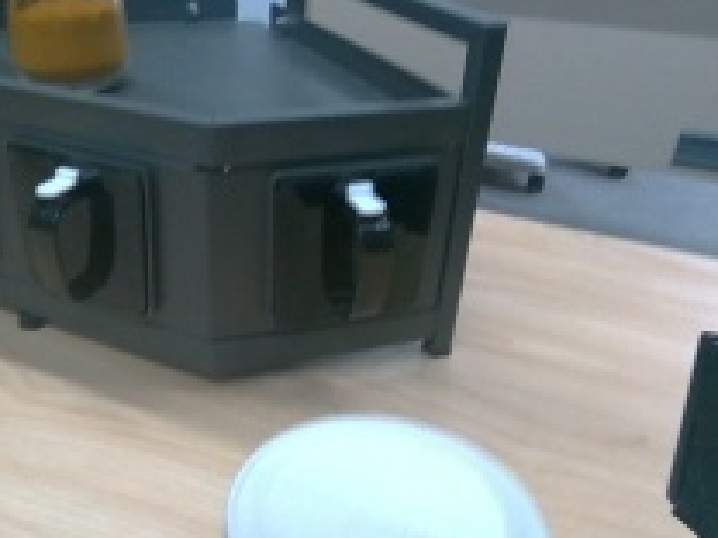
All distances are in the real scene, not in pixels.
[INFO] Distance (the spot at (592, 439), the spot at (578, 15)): 128.3 centimeters
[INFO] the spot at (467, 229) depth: 39.8 centimeters
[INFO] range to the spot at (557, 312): 50.3 centimeters
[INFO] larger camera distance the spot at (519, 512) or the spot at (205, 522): The spot at (205, 522)
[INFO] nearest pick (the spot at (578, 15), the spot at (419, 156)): The spot at (419, 156)
